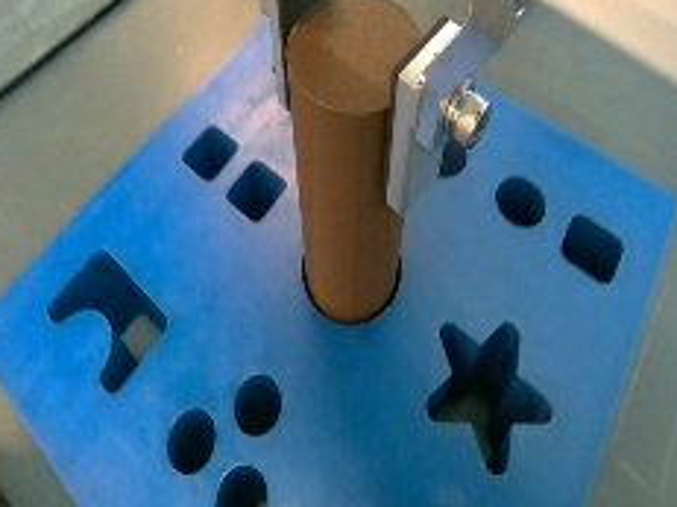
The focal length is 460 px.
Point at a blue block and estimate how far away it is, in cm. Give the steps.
Location: (168, 356)
Endpoints: (37, 261), (611, 428)
Apparent span = √((611 − 37)² + (428 − 261)²) = 598 px
Physical span ≈ 24.8 cm
Distance from the camera = focal length × physical span / apparent span = 460 × 24.8 / 598 = 19.1 cm
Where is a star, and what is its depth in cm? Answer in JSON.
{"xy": [485, 388], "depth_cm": 21.8}
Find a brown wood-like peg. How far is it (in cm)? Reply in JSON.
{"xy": [344, 57], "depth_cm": 12.8}
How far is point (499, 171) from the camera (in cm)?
22.1
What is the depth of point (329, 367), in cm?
18.2
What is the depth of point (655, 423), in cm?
21.3
